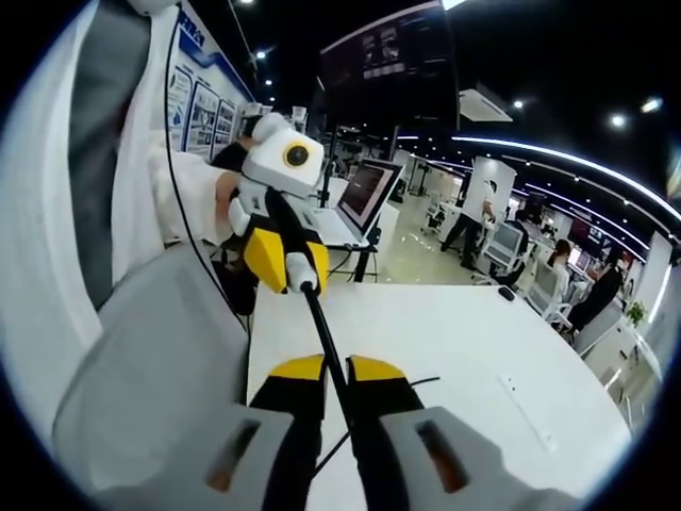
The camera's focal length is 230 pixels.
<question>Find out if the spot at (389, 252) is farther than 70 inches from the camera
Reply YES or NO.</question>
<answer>YES</answer>
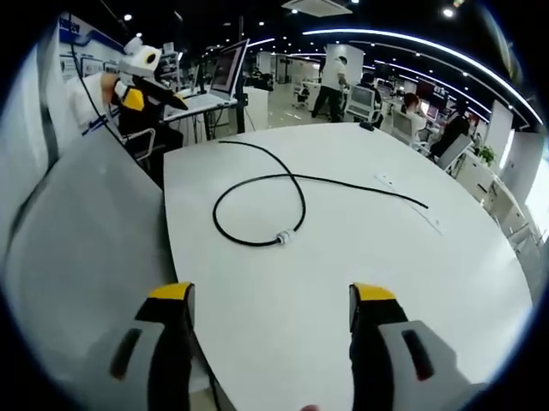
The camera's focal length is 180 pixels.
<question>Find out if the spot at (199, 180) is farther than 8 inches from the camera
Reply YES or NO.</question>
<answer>YES</answer>
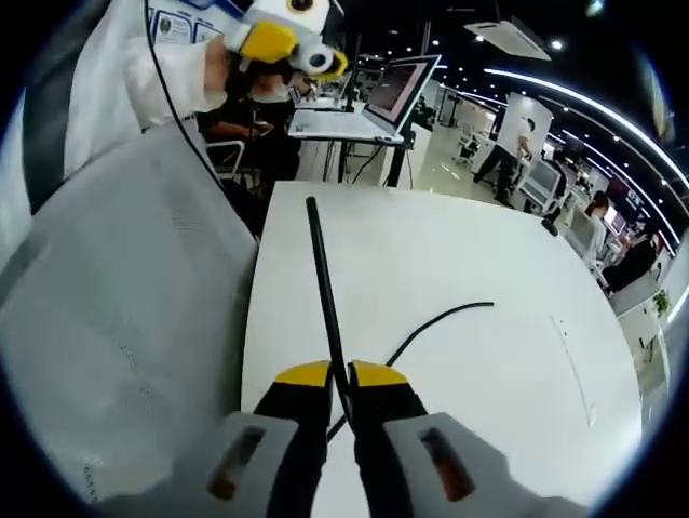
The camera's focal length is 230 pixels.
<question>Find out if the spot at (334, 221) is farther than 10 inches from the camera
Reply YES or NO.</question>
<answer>YES</answer>
